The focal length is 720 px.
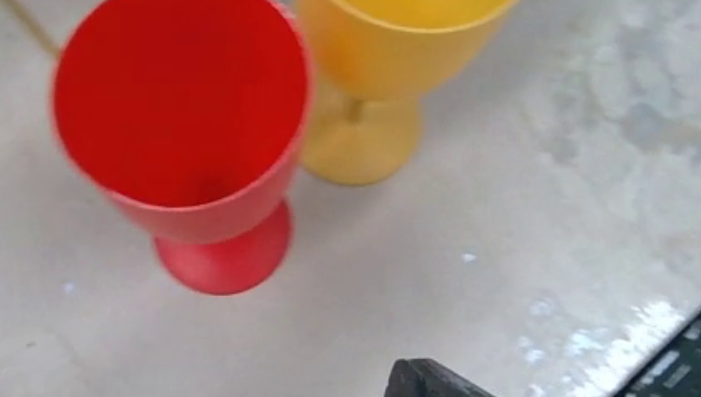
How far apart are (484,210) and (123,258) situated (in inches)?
7.61

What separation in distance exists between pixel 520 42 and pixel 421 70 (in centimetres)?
18.2

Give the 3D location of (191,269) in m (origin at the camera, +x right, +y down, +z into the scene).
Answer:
(-0.083, 0.037, 0.365)

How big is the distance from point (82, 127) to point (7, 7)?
221 mm

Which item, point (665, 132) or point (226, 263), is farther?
point (665, 132)

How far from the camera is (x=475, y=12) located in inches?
11.72

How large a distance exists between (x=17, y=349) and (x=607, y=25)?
1.212 ft

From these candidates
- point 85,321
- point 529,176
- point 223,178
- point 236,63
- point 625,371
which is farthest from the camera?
point 529,176

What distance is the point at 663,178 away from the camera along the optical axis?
1.355ft

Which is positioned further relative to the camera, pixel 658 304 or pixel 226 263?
pixel 658 304

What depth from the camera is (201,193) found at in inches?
12.97

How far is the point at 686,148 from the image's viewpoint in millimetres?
420

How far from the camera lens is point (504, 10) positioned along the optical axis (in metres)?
0.241

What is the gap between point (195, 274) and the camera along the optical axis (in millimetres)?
364

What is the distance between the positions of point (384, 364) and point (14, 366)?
0.192 meters

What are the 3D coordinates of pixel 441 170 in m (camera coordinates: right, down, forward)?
(0.046, -0.014, 0.401)

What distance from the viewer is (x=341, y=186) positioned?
392mm

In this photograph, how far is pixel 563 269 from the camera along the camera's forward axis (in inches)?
15.44

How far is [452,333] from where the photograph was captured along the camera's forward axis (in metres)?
0.376

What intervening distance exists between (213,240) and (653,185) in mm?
260

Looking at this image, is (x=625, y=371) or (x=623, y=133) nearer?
(x=625, y=371)

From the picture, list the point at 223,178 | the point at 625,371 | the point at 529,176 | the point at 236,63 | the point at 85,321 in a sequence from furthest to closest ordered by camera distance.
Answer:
1. the point at 529,176
2. the point at 625,371
3. the point at 85,321
4. the point at 223,178
5. the point at 236,63

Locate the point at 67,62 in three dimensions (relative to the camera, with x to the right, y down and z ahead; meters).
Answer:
(-0.092, -0.045, 0.223)
